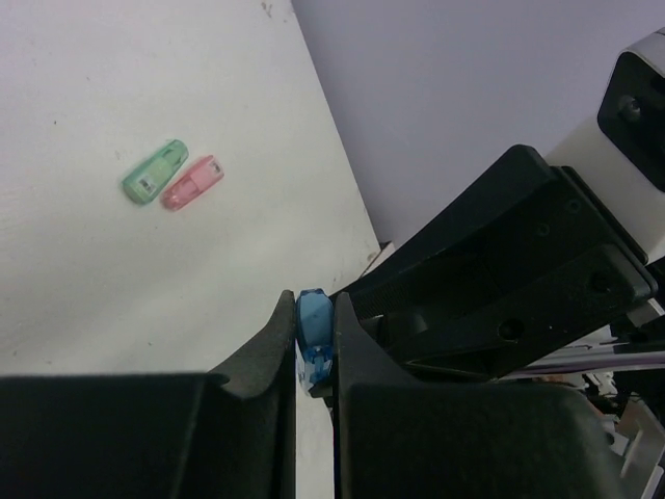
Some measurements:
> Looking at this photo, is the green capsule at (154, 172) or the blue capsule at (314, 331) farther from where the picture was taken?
The green capsule
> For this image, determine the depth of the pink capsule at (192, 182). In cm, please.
39.0 cm
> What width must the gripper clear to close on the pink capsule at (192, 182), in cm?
2.5 cm
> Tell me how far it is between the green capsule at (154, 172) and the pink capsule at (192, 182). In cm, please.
4.3 cm
